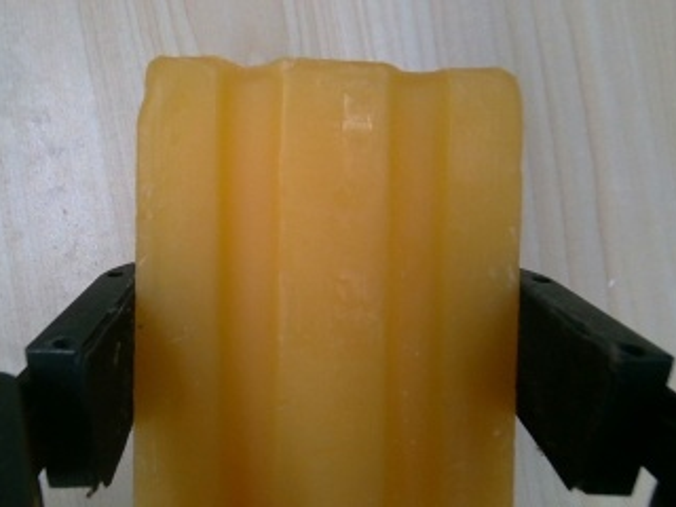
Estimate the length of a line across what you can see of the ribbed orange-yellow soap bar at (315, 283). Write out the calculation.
True size ≈ 6.6 cm
Edge pixels: (138, 283), (516, 283)
Apparent size = 516 − 138 = 378 px
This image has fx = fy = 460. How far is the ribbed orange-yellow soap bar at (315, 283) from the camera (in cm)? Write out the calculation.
Distance from the camera = focal length × true size ÷ apparent size = 460 × 6.6 ÷ 378 = 8.0 cm
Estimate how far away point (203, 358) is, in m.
0.078
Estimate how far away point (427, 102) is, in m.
0.079
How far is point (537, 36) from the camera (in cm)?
17.3
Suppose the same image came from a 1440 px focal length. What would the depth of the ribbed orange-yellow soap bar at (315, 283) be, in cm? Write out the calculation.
Distance from the camera = focal length × true size ÷ apparent size = 1440 × 6.6 ÷ 378 = 25.1 cm
